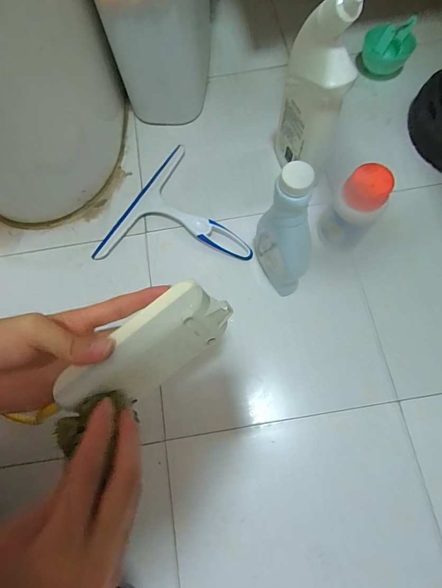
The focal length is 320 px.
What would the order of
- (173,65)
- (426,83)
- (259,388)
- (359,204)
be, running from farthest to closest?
(426,83)
(173,65)
(259,388)
(359,204)

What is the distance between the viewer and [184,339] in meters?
0.246

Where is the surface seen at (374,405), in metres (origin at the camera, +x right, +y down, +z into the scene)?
(0.197, 0.143, 0.412)

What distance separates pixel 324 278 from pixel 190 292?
28.7 centimetres

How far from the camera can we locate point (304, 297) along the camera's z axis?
455 millimetres

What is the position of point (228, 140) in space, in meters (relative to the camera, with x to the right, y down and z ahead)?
(0.013, -0.268, 0.559)

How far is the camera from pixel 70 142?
548 millimetres

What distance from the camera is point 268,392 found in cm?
42.1

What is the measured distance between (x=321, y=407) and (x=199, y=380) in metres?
0.162

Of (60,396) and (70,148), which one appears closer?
(60,396)

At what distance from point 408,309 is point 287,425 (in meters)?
0.231

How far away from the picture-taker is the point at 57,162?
0.541 metres

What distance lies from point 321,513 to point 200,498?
14.6cm

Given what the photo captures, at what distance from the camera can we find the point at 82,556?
0.569 ft

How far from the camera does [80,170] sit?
57.2cm

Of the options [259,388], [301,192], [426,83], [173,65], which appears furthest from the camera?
[426,83]

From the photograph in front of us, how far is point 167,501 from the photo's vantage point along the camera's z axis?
388mm

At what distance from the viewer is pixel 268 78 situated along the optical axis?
23.63 inches

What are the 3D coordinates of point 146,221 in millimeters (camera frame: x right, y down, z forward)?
(-119, -115, 510)

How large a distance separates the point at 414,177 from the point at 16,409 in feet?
2.011

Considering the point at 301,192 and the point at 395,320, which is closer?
the point at 301,192

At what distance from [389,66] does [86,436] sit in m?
0.734

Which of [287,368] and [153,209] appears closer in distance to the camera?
[287,368]
